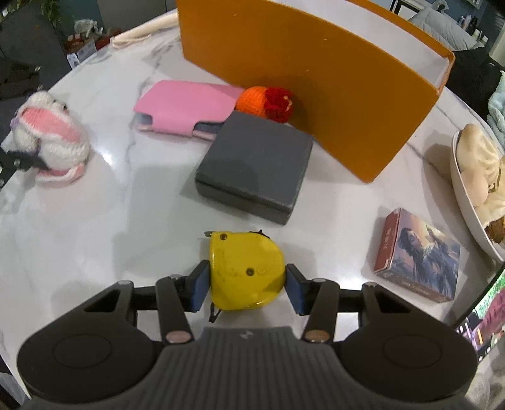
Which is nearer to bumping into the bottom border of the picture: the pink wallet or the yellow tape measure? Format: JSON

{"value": "the yellow tape measure"}

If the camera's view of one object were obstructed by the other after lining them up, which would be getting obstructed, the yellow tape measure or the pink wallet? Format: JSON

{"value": "the pink wallet"}

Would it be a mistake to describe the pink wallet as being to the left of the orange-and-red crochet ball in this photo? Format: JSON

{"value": "no"}

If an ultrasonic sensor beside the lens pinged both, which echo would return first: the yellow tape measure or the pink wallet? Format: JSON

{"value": "the yellow tape measure"}

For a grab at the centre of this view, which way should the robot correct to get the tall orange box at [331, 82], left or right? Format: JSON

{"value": "right"}

